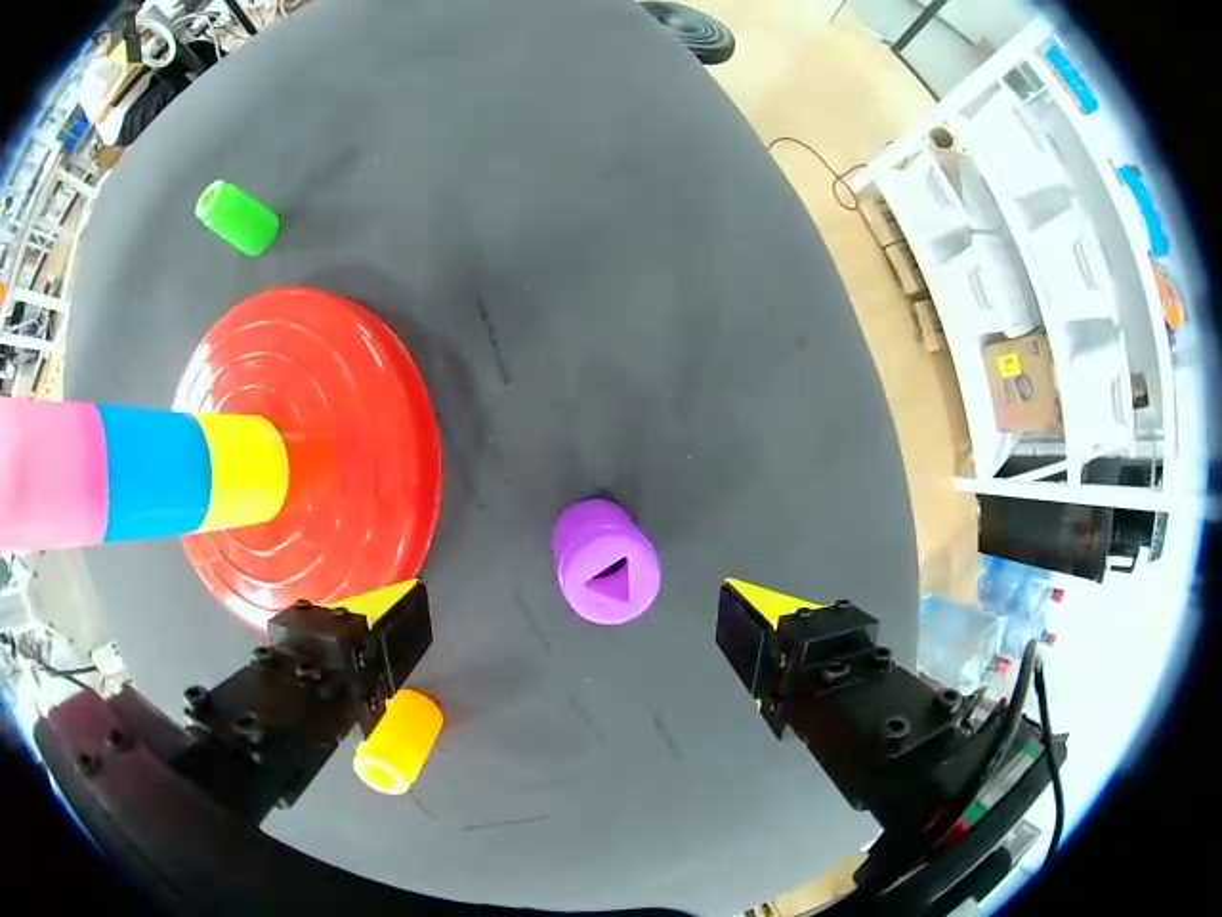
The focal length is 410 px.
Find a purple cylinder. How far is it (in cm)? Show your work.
Position in the image: (608, 572)
Edges: (559, 583), (648, 539)
Size in the image = sqrt((648 - 559)^2 + (583 - 539)^2) = 99 px
True size ≈ 3.0 cm
Depth = focal length * true size / size in the image = 410 * 3.0 / 99 = 12.4 cm
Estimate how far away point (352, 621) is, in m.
0.07
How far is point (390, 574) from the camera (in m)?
0.14
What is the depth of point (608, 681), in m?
0.17
